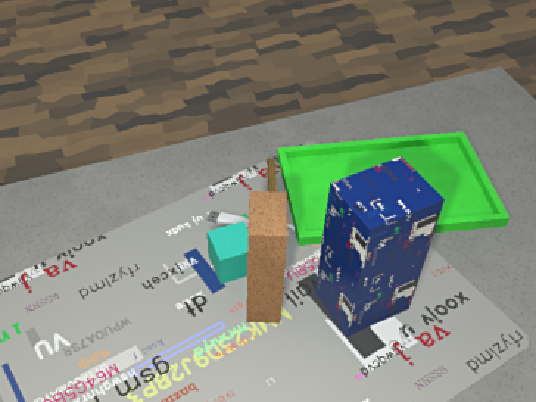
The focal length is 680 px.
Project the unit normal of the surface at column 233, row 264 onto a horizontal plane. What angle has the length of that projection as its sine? 89°.
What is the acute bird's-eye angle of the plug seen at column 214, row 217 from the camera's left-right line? 17°.
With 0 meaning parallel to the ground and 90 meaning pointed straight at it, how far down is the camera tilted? 47°.
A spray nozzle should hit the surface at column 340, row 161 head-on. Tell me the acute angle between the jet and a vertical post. 1°.
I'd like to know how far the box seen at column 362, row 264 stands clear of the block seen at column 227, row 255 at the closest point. 6 cm.
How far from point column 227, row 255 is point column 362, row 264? 15 cm.
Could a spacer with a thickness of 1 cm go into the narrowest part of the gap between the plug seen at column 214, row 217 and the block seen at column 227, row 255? Yes.
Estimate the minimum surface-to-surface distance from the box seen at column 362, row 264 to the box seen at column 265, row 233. 3 cm.
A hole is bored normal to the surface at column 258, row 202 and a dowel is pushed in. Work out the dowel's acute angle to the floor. 89°.
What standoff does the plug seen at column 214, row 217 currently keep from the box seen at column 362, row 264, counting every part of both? 10 cm.
